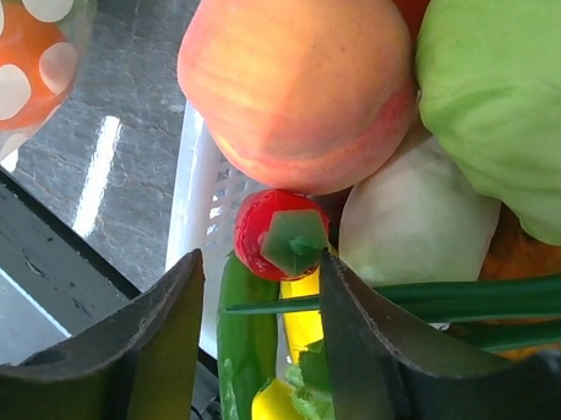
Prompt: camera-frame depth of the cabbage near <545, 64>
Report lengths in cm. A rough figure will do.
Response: 10 cm

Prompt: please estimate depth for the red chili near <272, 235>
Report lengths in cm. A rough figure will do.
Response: 15 cm

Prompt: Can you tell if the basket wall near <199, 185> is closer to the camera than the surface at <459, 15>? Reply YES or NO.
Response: NO

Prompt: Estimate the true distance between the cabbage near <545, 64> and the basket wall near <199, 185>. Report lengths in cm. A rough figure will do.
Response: 15 cm

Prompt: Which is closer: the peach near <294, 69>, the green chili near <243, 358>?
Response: the peach

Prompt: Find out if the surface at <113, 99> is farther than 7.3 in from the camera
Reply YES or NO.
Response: YES

